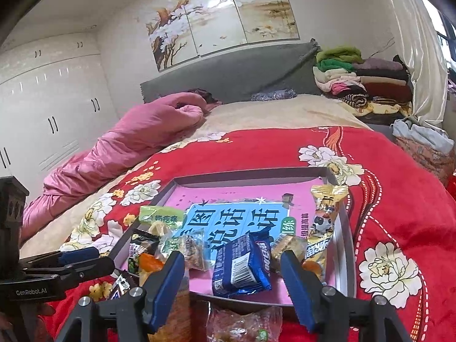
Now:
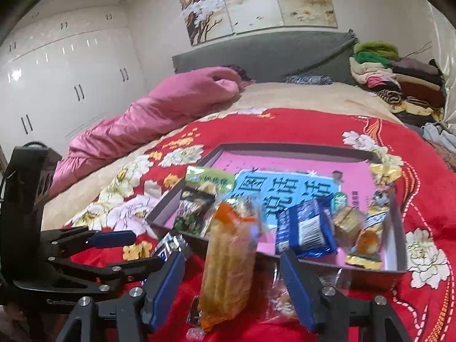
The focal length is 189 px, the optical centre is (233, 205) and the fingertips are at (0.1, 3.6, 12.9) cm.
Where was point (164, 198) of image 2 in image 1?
[120, 239]
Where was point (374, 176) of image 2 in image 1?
[316, 200]
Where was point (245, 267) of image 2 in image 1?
[178, 307]
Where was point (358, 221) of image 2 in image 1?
[300, 251]
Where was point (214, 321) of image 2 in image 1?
out of view
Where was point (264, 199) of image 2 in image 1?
[210, 234]
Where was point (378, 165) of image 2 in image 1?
[318, 188]
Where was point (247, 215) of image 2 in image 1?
[187, 254]
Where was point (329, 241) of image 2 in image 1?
[260, 279]
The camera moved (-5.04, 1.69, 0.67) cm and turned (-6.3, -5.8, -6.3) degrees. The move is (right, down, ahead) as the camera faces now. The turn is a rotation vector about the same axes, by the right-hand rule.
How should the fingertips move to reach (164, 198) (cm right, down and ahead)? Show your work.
In image 1: (120, 239)
Lens distortion: too large to triangulate
Depth by eye ≈ 26.4 cm
Right of the camera ≈ -10.1 cm
Down from the camera ≈ -1.0 cm
Offset = (right, down, depth) - fingertips = (-10.1, -1.0, 26.4) - (0.1, 3.6, 12.9) = (-10.2, -4.6, 13.5) cm
Is that point where the fingertips would close? no
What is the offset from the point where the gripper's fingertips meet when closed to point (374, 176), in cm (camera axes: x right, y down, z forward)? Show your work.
In image 1: (316, 200)
Lens distortion: too large to triangulate
Depth by eye ≈ 15.6 cm
Right of the camera ≈ 14.8 cm
Down from the camera ≈ -2.9 cm
Offset = (right, down, depth) - fingertips = (14.8, -2.9, 15.6) - (0.1, 3.6, 12.9) = (14.7, -6.5, 2.7) cm
Is that point where the fingertips would close? no
